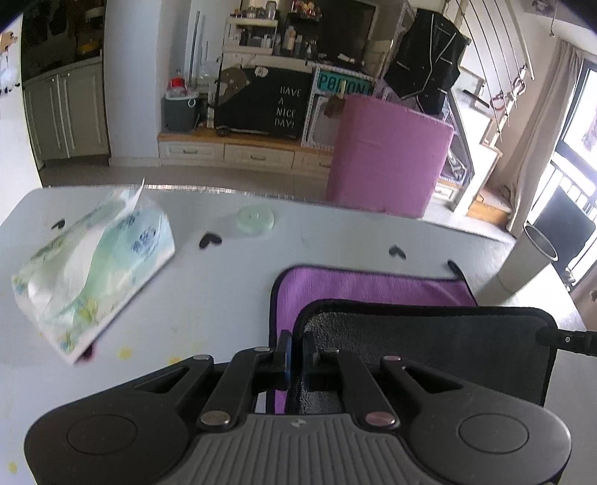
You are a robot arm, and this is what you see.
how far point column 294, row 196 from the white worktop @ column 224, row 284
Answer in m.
around 1.536 m
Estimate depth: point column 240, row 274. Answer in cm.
around 30.5 cm
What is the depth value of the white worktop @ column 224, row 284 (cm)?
around 29.2 cm
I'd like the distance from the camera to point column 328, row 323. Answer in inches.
around 6.5 in
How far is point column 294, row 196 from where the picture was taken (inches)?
around 68.7 in
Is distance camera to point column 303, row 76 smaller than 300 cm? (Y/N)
Y
